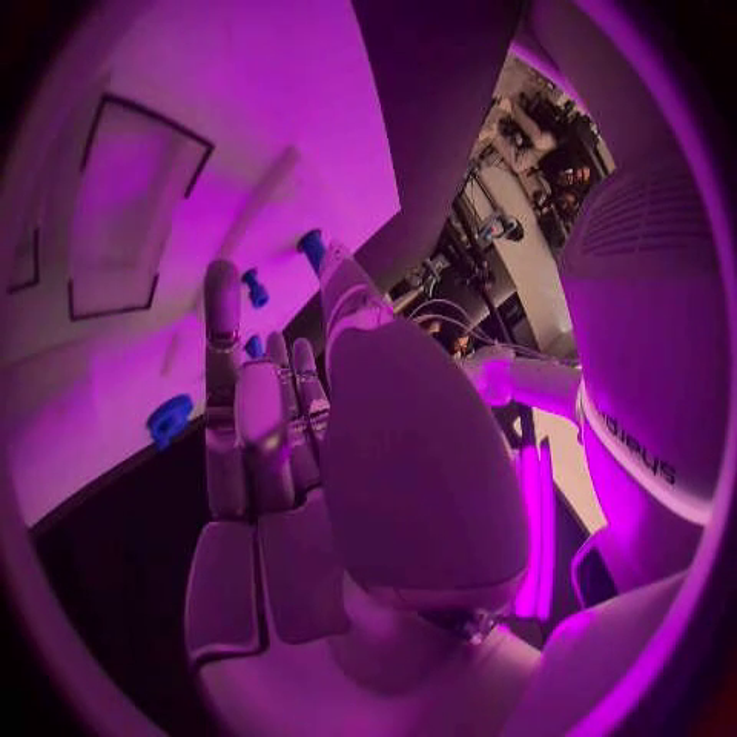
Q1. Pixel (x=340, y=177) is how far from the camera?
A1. The camera is 0.118 meters from pixel (x=340, y=177).

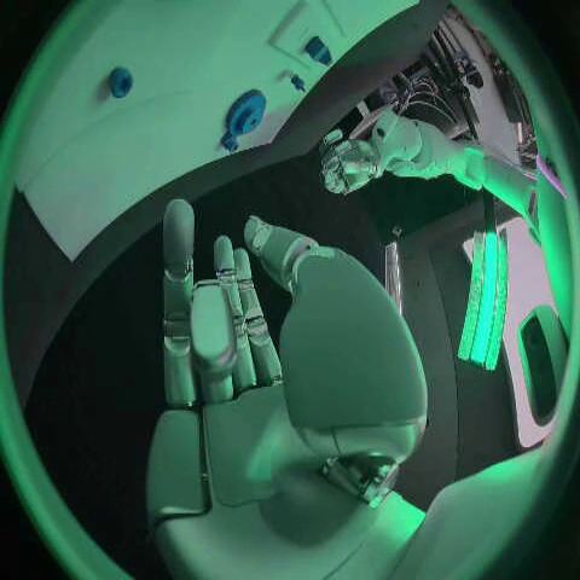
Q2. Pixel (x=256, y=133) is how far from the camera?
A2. The camera is 0.239 meters from pixel (x=256, y=133).

